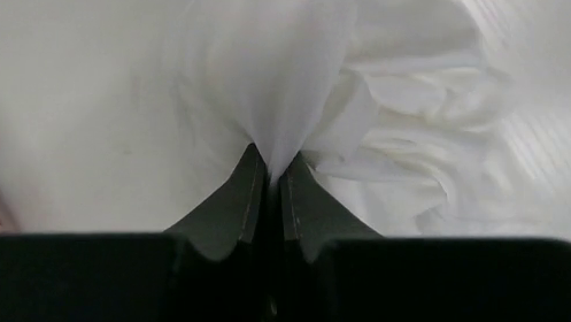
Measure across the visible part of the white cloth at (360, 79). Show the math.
Actual span: about 18.0 cm
Edges: (178, 112), (483, 58)
Span in the image = sqrt((483 - 178)^2 + (112 - 58)^2) = 310 px
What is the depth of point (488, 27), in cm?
24.0
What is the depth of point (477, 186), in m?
0.248
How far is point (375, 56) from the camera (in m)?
0.239
